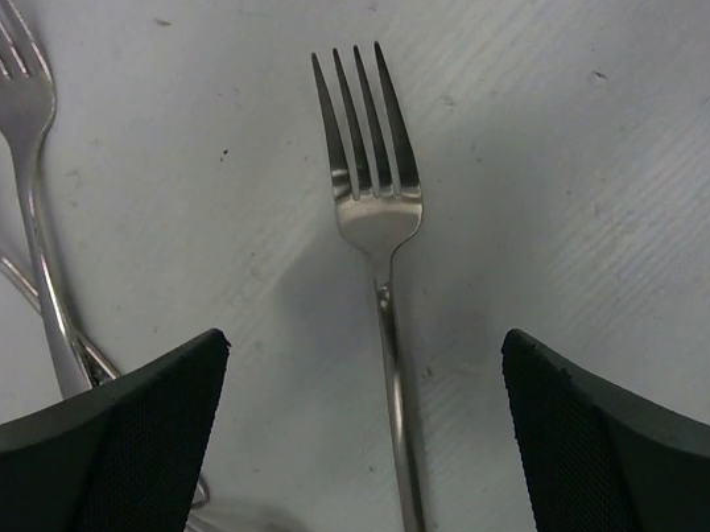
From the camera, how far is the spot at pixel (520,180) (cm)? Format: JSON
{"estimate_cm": 14.7}

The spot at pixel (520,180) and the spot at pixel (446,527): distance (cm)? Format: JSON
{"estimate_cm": 12.4}

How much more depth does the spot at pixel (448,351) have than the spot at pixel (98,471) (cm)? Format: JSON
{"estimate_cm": 8.0}

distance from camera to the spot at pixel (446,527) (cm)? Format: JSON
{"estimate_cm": 18.0}

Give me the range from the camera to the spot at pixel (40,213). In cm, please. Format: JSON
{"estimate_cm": 18.5}

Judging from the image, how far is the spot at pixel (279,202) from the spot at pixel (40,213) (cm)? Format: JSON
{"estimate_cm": 8.8}

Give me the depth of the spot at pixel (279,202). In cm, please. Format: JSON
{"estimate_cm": 16.5}

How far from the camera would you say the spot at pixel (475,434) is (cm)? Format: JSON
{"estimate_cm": 16.9}

